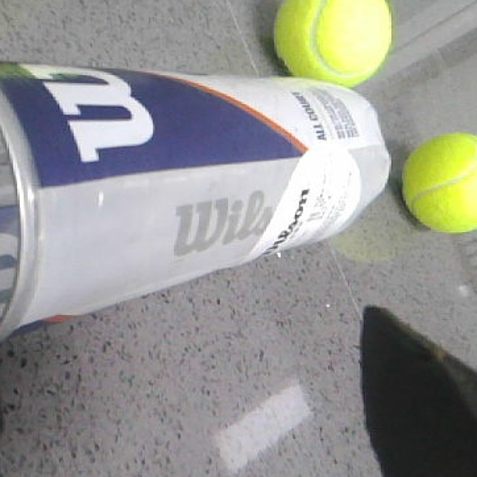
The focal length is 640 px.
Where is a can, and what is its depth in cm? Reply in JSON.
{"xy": [38, 193], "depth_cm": 13.9}
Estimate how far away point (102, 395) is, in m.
0.220
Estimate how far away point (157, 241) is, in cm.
17.2
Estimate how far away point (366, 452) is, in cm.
31.1
